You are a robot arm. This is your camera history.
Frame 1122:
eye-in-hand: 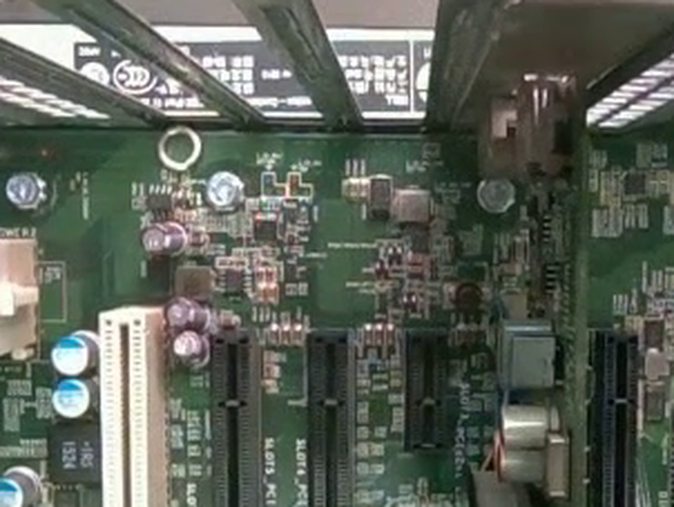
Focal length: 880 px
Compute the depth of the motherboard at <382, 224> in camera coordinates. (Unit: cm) 19.3 cm
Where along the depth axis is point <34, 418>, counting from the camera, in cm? 19.8 cm
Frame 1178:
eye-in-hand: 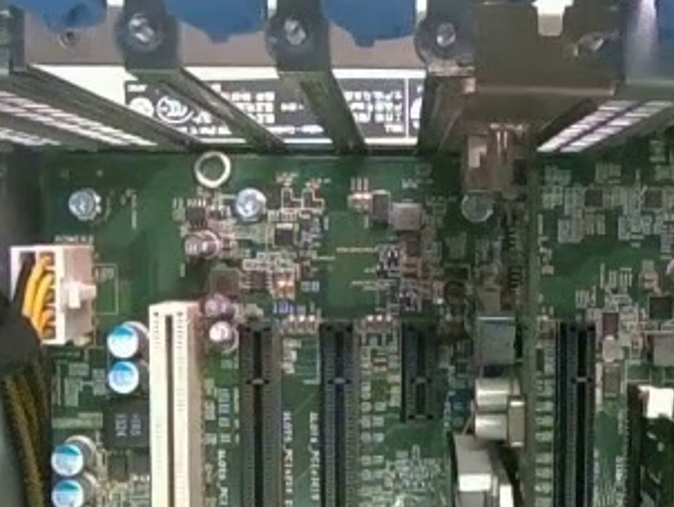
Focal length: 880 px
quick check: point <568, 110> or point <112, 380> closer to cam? point <568, 110>
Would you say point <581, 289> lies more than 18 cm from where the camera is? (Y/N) Y
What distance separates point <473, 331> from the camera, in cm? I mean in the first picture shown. 19.1 cm
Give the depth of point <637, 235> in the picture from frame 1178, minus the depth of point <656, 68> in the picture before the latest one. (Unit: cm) 11.3 cm
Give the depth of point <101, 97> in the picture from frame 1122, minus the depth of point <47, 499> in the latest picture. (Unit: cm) -7.4 cm
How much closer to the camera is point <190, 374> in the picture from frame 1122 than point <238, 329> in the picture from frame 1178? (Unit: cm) 3.3 cm
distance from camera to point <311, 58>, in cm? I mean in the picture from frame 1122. 12.2 cm
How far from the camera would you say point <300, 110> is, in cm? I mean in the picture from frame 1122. 18.2 cm
